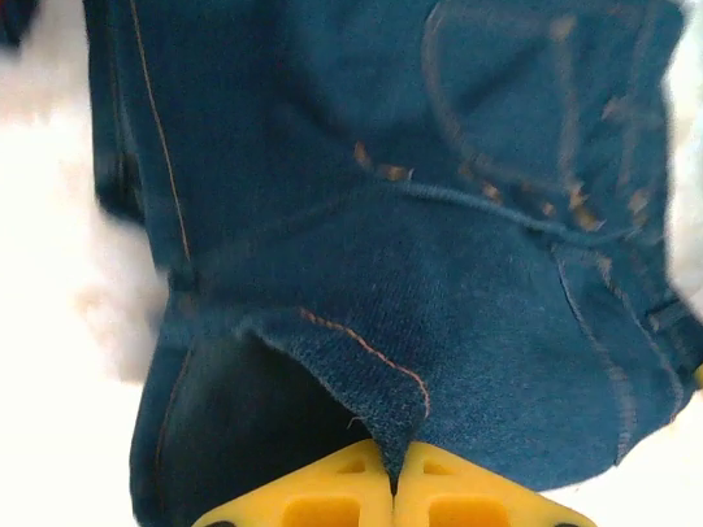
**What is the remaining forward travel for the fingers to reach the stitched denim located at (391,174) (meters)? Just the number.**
0.222

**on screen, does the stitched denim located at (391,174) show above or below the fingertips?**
above

